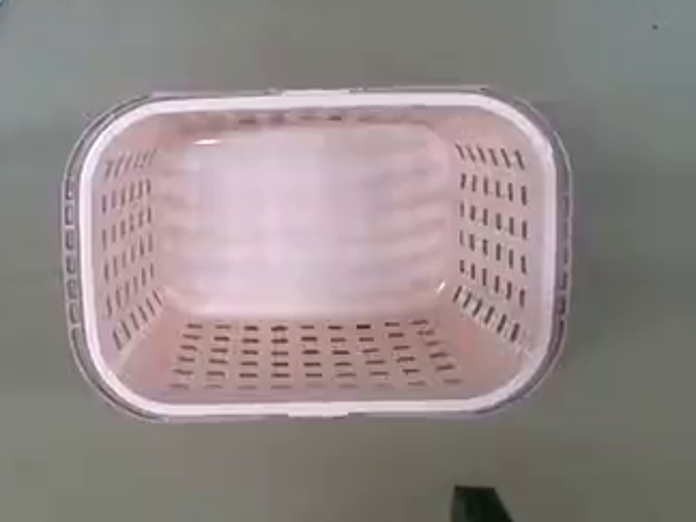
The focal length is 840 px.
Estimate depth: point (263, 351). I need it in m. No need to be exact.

Approximately 0.61 m

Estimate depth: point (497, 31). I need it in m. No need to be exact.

Approximately 0.66 m

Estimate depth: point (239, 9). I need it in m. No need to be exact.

Approximately 0.63 m

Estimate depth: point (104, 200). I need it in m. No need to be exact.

Approximately 0.50 m

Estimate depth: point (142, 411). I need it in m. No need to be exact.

Approximately 0.50 m

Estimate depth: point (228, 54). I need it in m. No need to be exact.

Approximately 0.64 m

